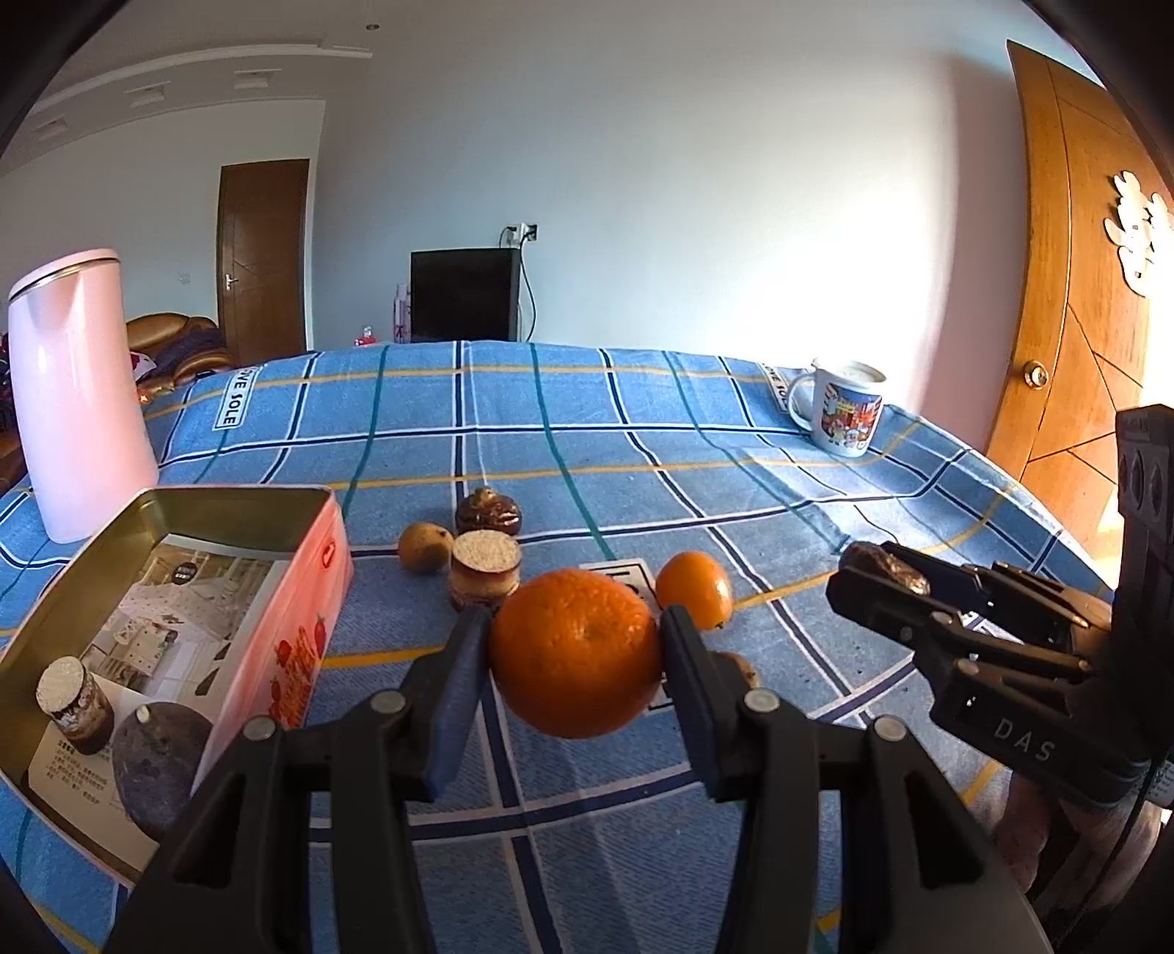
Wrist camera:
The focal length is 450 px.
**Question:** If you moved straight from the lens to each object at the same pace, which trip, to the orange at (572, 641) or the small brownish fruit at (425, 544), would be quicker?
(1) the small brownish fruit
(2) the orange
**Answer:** (2) the orange

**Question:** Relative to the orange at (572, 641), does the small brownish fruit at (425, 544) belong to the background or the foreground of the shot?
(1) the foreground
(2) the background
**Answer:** (2) the background

